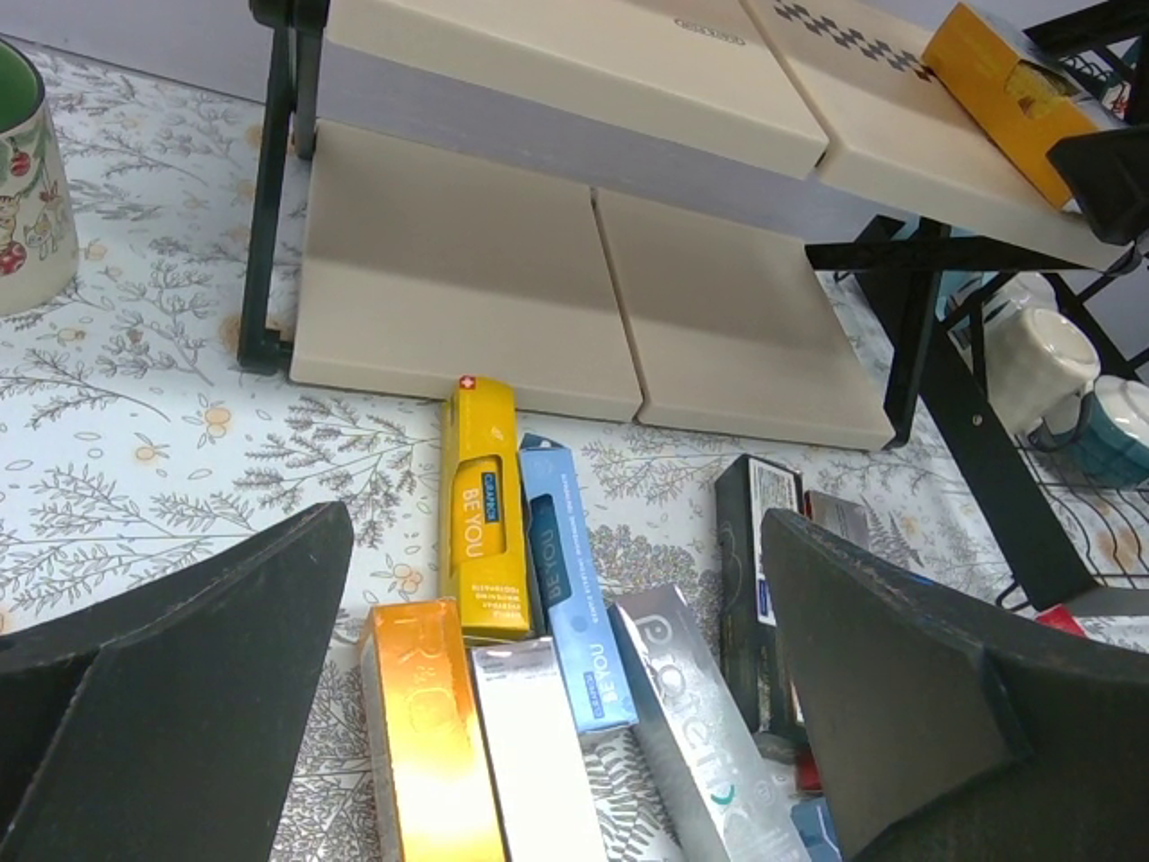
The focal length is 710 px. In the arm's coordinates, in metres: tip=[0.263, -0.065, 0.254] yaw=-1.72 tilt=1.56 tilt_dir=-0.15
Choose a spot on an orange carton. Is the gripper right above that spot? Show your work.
Orange carton: at (428, 755)
Spot straight below the gripper: (376, 762)
Error right in the image ≈ 0.018 m
Error up in the image ≈ 0.001 m
Image right, in the arm's axes = (cos(yaw), sin(yaw)) = (cos(-1.72), sin(-1.72)) = (-0.149, -0.989)
Image up, in the arm's axes = (-sin(yaw), cos(yaw)) = (0.989, -0.149)
Move = error right × image right + error up × image up = 0.018 × (-0.149, -0.989) + 0.001 × (0.989, -0.149) = (-0.002, -0.018) m
Target = tip + move = (0.263, -0.065) + (-0.002, -0.018) = (0.261, -0.083) m
Distance to move = √((-0.002)² + (-0.018)²) = 0.018 m
Lined up (within 0.02 m)? 0.018 < 0.02, so yes
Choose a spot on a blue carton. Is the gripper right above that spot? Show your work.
Blue carton: at (561, 557)
Spot straight below the gripper: (376, 762)
Error right in the image ≈ 0.079 m
Error up in the image ≈ 0.110 m
Image right, in the arm's axes = (cos(yaw), sin(yaw)) = (cos(-1.72), sin(-1.72)) = (-0.149, -0.989)
Image up, in the arm's axes = (-sin(yaw), cos(yaw)) = (0.989, -0.149)
Move = error right × image right + error up × image up = 0.079 × (-0.149, -0.989) + 0.110 × (0.989, -0.149) = (0.097, -0.095) m
Target = tip + move = (0.263, -0.065) + (0.097, -0.095) = (0.360, -0.160) m
Distance to move = √(0.097² + (-0.095)²) = 0.136 m
Lined up (within 0.02 m)? 0.136 ≥ 0.02, so no
